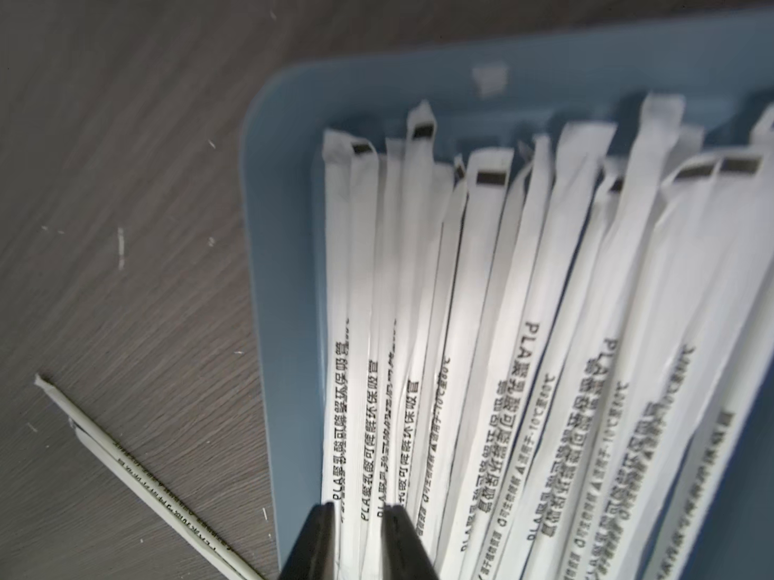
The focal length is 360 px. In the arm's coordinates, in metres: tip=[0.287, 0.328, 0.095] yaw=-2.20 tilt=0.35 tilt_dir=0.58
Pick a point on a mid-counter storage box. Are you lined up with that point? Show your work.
Mid-counter storage box: at (729, 58)
Where the gripper would land: (423, 388)
Gap right in the picture: about 0.074 m
Gap up in the picture: about 0.109 m
Picture right, in the arm's axes = (cos(yaw), sin(yaw)) = (cos(-2.20), sin(-2.20)) = (-0.589, -0.808)
Picture up, in the arm's axes = (-sin(yaw), cos(yaw)) = (0.808, -0.589)
Move = gap right * picture right + gap up * picture up = 0.074 * (-0.589, -0.808) + 0.109 * (0.808, -0.589) = (0.044, -0.124) m
Target = tip + move = (0.287, 0.328) + (0.044, -0.124) = (0.331, 0.204) m
Length of the move = sqrt(0.044^2 + (-0.124)^2) = 0.132 m
Lined up (within 0.02 m)? 0.132 >= 0.02, so no
